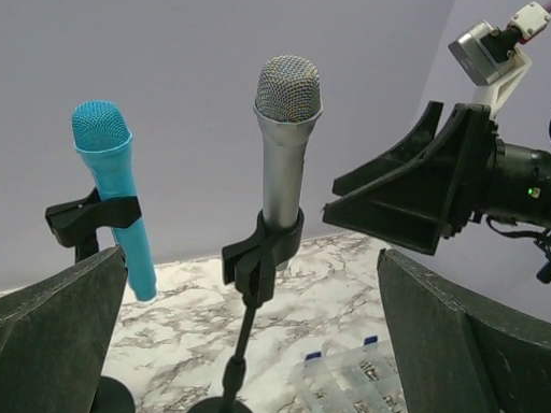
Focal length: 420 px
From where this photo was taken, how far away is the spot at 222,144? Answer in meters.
0.784m
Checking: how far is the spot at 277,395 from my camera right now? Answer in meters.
0.623m
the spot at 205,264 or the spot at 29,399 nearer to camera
the spot at 29,399
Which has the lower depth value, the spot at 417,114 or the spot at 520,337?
the spot at 520,337
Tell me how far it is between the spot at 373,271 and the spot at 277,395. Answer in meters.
0.426m
